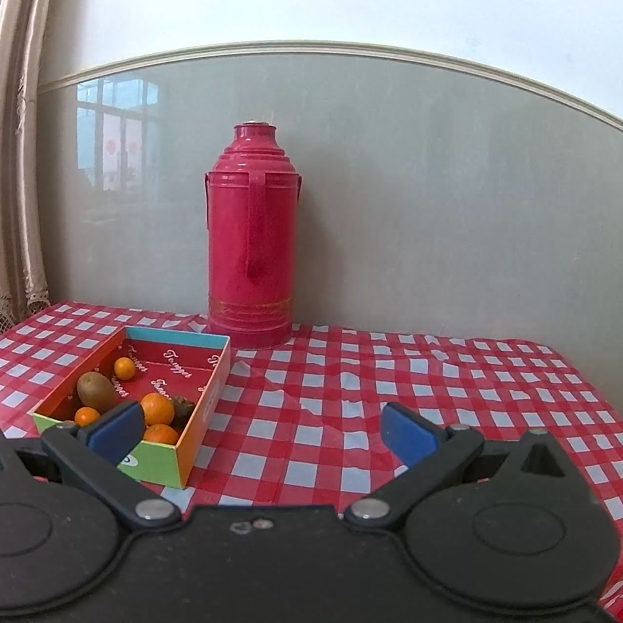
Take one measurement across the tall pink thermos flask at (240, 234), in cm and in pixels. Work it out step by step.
True size ≈ 14.0 cm
Edge pixels: (208, 232), (295, 238)
Size in pixels = √((295 − 208)² + (238 − 232)²) = 87 px
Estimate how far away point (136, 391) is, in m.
0.467
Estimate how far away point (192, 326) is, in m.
0.675
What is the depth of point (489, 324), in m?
0.657
